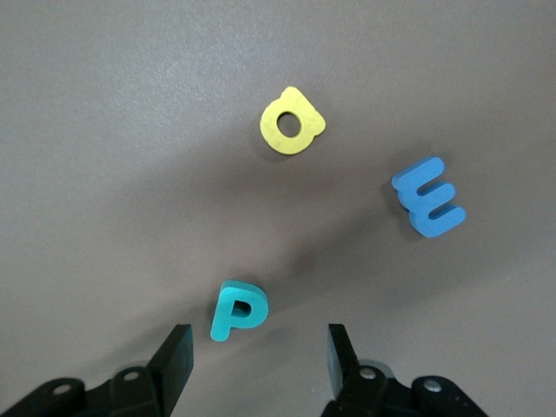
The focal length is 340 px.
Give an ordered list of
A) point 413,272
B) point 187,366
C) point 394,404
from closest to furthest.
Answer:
point 394,404
point 187,366
point 413,272

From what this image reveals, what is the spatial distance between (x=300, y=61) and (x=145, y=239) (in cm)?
10.8

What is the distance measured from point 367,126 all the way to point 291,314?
0.332 feet

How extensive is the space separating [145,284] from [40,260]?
0.050m

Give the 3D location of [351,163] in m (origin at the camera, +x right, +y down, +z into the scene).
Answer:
(0.033, -0.023, 0.158)

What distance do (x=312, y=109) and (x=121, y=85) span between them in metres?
0.082

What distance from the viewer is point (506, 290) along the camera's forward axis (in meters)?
0.181

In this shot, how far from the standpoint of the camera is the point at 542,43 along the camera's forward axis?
0.497ft

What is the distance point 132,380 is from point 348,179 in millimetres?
119

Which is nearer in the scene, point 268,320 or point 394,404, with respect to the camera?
point 394,404

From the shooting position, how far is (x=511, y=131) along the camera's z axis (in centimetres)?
16.0

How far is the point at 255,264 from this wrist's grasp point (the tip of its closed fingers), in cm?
3.7

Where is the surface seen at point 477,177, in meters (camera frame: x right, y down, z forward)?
(0.097, -0.017, 0.165)

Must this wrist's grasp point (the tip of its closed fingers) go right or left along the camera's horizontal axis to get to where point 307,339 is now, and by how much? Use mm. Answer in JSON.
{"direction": "right", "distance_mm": 25}

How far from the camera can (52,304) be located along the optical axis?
164mm

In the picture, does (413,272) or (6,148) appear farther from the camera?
(413,272)

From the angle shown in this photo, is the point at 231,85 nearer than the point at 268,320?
Yes

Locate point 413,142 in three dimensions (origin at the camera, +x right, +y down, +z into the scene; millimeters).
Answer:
(62, -33, 158)

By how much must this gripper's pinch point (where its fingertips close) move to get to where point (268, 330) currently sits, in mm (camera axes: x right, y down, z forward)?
(4, 0, 12)

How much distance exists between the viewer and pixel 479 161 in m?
0.163

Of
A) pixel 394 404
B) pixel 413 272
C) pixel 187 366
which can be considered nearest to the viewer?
pixel 394 404

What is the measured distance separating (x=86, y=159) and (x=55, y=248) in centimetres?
4.6

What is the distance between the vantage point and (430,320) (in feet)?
0.598

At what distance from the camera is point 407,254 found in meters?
0.172

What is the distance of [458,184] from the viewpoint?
0.541 feet

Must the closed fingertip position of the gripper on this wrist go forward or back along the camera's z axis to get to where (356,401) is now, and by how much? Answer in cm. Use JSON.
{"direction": "back", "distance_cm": 7.2}

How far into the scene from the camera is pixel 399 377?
190mm
